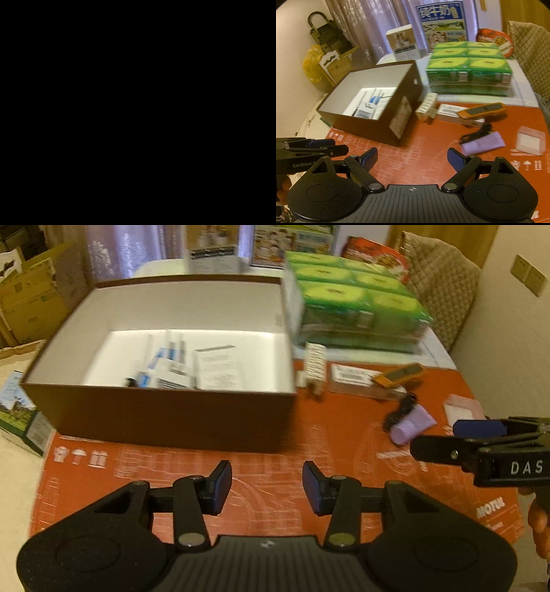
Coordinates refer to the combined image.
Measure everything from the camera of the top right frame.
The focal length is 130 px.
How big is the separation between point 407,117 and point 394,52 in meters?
0.415

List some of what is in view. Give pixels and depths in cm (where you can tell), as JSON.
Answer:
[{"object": "lilac tube", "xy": [483, 143], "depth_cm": 25.5}, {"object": "orange utility knife", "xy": [483, 109], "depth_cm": 28.5}, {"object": "long white labelled carton", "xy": [454, 113], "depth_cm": 32.7}, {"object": "clear plastic case", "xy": [531, 140]}, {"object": "black cable", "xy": [478, 133]}]

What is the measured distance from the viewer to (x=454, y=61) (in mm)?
358

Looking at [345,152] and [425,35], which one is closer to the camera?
[345,152]

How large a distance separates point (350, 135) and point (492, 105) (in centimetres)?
46.6

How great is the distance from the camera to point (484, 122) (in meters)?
0.288

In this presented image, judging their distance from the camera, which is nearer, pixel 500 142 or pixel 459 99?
pixel 500 142

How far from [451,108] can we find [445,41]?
1.400 ft

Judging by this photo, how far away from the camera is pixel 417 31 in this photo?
1298 mm

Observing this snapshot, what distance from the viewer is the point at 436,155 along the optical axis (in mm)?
297

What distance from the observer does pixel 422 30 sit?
54.8 centimetres

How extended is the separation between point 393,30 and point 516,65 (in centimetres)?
62.0

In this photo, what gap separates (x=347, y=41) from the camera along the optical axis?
159.3 cm

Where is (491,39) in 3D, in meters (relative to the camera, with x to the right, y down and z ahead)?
(0.385, -0.386, 0.449)

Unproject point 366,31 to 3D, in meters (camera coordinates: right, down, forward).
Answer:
(-0.655, -1.232, 1.417)

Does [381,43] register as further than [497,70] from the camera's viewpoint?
Yes

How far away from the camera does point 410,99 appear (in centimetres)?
37.7

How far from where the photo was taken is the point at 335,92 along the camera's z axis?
1.554 feet
